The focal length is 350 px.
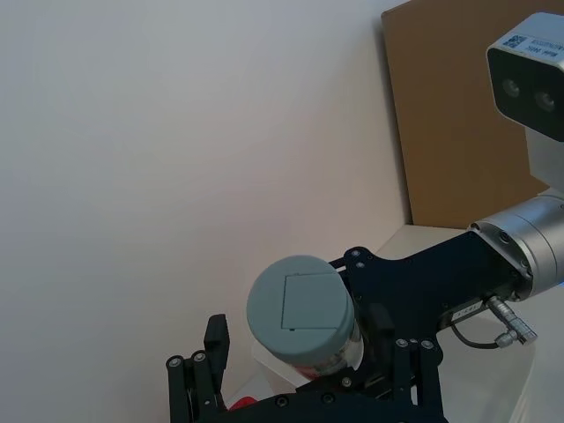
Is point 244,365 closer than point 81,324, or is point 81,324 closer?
point 81,324

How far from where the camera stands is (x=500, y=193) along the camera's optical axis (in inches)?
28.38

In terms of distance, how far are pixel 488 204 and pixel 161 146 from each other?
0.674 meters

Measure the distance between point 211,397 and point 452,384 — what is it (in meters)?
0.444

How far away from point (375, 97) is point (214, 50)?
1.446ft

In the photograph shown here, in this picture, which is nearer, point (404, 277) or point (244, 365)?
point (404, 277)

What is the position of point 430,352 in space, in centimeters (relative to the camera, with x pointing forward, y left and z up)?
(15.0, -6.4, -6.4)

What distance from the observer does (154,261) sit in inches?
17.94

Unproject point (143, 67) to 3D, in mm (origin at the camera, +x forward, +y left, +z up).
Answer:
(427, 174, 172)

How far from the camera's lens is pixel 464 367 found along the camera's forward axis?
47.7 cm

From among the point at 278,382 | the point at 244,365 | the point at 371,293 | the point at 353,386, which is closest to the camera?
the point at 353,386

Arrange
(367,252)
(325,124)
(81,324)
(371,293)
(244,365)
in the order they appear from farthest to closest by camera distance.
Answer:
(325,124) → (244,365) → (81,324) → (367,252) → (371,293)

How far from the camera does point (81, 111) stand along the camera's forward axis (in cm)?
38.4

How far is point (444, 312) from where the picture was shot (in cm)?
20.1

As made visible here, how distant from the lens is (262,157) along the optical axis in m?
0.574

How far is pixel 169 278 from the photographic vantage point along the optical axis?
47.3 centimetres

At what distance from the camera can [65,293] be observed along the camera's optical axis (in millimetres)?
384

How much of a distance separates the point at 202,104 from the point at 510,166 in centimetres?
60.6

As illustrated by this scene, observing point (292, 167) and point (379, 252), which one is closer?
point (292, 167)

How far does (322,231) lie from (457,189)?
341mm

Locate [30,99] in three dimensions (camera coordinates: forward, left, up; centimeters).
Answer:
(35.1, 25.8, 10.9)

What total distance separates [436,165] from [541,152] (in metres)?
0.647

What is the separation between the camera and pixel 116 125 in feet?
1.349
